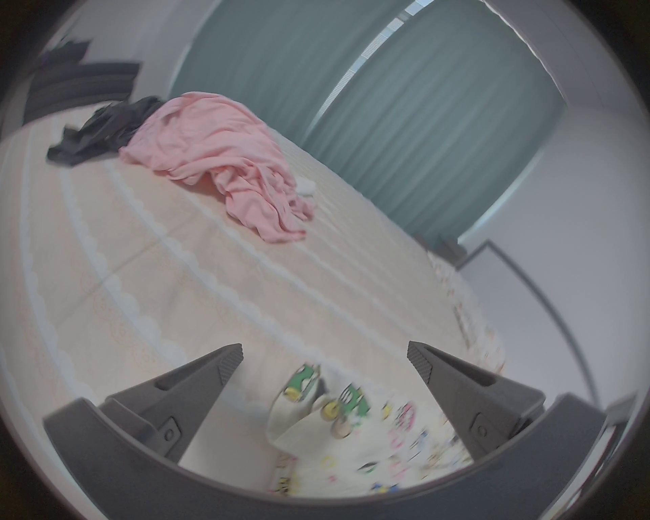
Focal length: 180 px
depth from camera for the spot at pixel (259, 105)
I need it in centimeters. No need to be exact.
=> ~107 centimeters
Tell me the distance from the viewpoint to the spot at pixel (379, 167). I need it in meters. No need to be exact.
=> ~1.26 meters
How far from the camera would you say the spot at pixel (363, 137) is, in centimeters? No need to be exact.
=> ~115 centimeters
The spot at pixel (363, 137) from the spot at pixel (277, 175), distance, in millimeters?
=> ~1198 millimeters
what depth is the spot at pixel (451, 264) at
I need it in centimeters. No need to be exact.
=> ~130 centimeters
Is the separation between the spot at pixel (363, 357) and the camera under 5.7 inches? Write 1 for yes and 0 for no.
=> 0
